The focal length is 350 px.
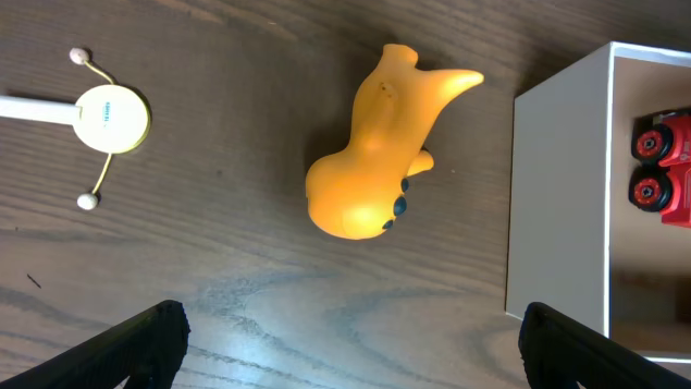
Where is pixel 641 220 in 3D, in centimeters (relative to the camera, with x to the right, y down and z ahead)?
(26.6, 2.3, 31.1)

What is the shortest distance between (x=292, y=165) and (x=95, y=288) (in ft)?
0.556

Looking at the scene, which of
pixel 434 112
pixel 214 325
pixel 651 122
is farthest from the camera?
pixel 651 122

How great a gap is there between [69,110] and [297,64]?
0.559 feet

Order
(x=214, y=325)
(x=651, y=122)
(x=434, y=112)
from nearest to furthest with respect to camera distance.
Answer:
(x=434, y=112) → (x=214, y=325) → (x=651, y=122)

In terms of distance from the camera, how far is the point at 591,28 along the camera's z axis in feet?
1.063

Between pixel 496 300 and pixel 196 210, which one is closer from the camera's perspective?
pixel 196 210

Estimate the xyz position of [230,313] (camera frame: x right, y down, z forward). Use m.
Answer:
(-0.087, 0.090, 0.267)

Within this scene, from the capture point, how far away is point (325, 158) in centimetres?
24.2

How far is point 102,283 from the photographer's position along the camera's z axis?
0.845 feet

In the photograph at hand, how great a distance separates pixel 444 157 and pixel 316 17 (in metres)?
0.158

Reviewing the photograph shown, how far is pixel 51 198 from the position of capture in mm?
258

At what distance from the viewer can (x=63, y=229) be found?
0.845 ft

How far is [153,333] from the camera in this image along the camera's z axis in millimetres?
85

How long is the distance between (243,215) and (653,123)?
35.7 cm

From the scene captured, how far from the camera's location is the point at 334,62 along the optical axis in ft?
0.959

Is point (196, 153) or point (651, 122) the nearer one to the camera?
point (196, 153)

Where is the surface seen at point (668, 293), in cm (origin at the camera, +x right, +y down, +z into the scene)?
(28.9, 8.8, 30.9)

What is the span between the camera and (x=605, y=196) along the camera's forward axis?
0.202m

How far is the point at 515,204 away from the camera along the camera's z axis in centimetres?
29.4

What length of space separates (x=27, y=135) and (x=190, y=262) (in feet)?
0.495

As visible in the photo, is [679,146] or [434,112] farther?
[679,146]

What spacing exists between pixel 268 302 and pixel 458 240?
0.529 ft
